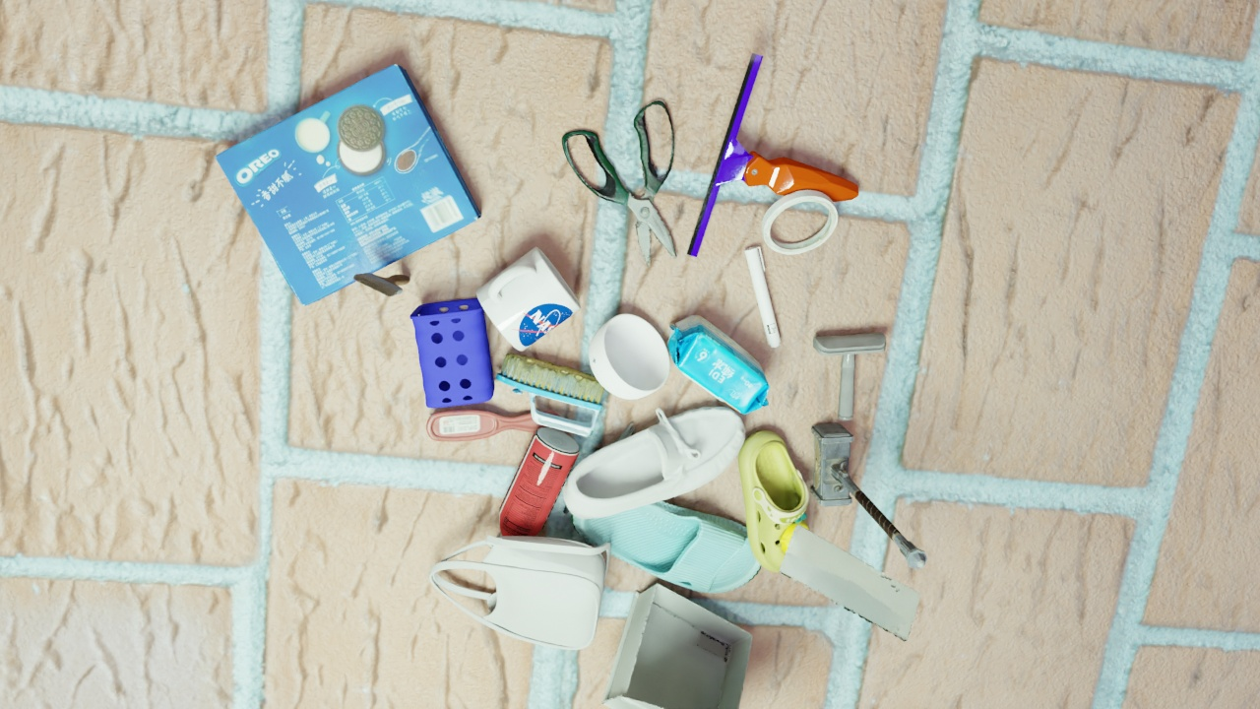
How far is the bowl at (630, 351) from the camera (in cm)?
111.2
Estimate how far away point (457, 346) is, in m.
1.052
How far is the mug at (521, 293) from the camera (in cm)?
106.9
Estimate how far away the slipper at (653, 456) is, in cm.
113.1
